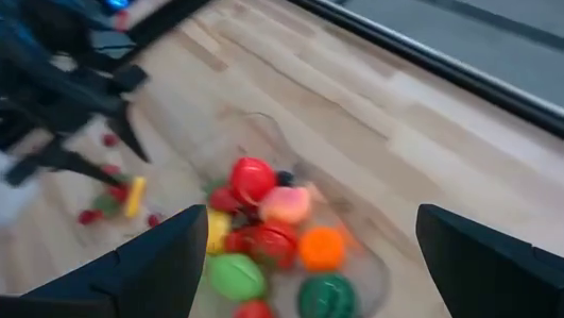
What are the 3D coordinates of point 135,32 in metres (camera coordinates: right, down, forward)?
(-0.311, -0.269, 0.741)

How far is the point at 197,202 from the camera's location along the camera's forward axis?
0.49m

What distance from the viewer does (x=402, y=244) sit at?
392 mm

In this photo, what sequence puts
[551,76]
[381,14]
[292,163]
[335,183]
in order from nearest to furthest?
[335,183]
[292,163]
[551,76]
[381,14]

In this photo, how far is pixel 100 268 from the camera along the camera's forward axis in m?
0.07

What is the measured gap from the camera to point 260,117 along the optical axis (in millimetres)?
546

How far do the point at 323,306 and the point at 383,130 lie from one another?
0.847 feet

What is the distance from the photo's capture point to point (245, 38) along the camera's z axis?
66.0cm

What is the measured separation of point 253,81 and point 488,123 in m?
0.36

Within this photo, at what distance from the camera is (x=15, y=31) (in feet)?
1.08

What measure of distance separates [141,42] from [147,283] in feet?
2.49

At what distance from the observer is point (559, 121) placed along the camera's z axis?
40.3cm

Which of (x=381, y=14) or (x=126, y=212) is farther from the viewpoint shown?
(x=381, y=14)

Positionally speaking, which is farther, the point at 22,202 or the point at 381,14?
the point at 381,14

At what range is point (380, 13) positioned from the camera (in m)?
1.88

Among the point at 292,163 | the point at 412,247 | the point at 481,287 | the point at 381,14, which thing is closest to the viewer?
the point at 481,287

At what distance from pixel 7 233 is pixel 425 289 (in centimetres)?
61.8

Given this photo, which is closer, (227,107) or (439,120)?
(439,120)

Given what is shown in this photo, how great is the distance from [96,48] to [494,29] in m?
1.72

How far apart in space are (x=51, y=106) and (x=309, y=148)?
12.13 inches

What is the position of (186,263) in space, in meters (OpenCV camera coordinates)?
(-0.024, 0.026, 0.087)

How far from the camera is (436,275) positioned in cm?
9.6

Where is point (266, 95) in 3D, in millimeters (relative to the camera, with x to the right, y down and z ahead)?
(-26, -104, 569)
